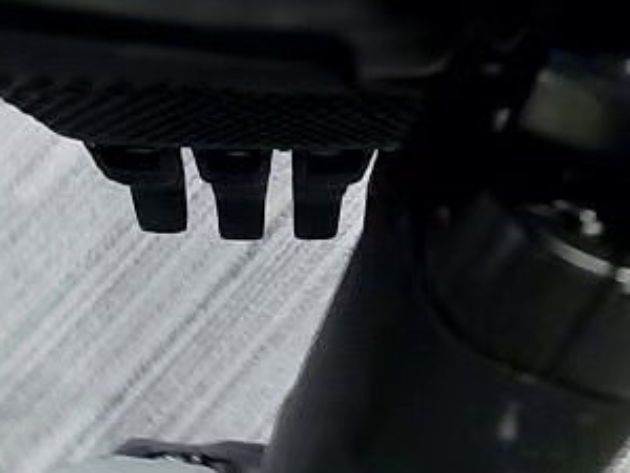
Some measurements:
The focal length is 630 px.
Is the spot at pixel (320, 347) nearer than 0.2 metres to the camera or not? -> Yes
depth from camera for the spot at pixel (175, 442)
I need it in m. Round it. -> 0.57 metres
Could you estimate how far the spot at pixel (97, 114) is from the camera, in m? Round it. -> 0.08 metres
